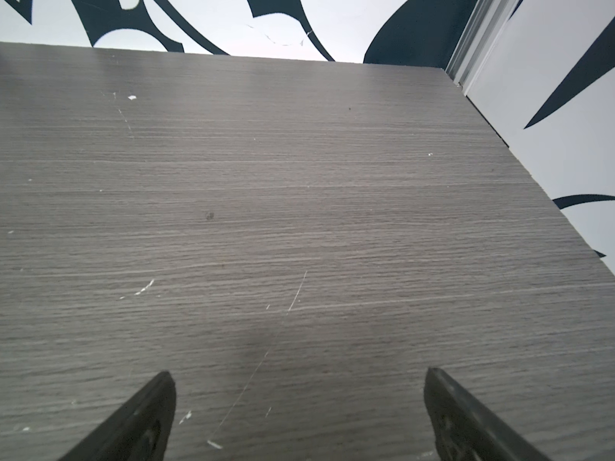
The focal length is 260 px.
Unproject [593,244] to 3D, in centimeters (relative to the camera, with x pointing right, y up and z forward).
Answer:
(27.2, -1.3, 25.2)

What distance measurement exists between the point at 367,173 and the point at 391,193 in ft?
0.093

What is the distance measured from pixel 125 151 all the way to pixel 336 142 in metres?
0.189

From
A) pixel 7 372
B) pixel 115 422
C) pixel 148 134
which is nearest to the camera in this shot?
pixel 115 422

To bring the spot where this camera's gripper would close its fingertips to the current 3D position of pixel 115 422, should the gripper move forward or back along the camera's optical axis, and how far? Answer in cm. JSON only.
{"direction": "back", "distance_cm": 2.2}

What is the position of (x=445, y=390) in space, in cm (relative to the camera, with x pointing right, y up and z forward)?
(4.3, -4.7, 8.2)

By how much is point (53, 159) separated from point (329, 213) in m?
0.227

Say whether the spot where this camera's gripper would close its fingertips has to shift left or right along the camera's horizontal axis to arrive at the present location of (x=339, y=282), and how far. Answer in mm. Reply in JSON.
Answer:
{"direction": "right", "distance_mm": 23}

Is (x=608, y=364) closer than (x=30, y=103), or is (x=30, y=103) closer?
(x=608, y=364)

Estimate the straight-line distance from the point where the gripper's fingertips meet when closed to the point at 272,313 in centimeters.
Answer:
6.1

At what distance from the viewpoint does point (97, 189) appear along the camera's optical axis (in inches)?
7.56

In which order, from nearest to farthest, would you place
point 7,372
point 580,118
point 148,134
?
point 7,372, point 148,134, point 580,118

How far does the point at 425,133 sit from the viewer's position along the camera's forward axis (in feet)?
0.934

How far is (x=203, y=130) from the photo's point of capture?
245 mm

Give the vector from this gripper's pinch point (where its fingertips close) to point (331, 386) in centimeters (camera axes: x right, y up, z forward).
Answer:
(1.5, -2.5, 4.0)

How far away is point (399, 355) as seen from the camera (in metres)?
0.146

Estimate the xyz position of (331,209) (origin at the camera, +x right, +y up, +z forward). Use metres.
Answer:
(0.018, 0.016, 0.205)

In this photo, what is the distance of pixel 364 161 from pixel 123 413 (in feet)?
0.750

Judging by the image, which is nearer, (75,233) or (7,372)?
(7,372)

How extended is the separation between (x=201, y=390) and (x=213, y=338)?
2.3 cm

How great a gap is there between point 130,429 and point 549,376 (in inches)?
8.01

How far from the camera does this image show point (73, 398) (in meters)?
0.119

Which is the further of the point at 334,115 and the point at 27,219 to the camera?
the point at 334,115

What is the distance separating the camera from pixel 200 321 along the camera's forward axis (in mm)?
145

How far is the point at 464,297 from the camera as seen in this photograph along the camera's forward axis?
17.2cm

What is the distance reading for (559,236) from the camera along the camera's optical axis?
0.217m

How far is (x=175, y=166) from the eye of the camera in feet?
0.701
